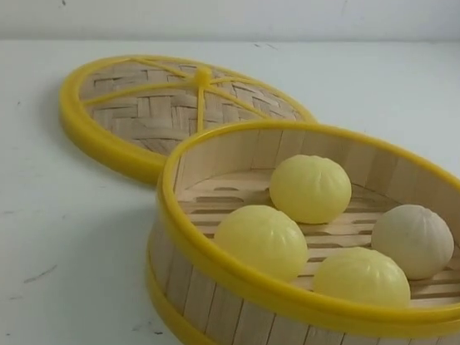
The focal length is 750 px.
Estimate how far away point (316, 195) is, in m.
0.484
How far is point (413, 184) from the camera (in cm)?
52.3
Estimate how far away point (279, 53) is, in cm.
84.9
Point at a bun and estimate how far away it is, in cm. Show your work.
Position in the image: (309, 189)
Opposite edges: (269, 189), (352, 189)
Size in pixels = 352 − 269 = 83 px
True size ≈ 5.5 cm
Depth = focal length × true size ÷ size in pixels = 750 × 5.5 ÷ 83 = 49.7 cm
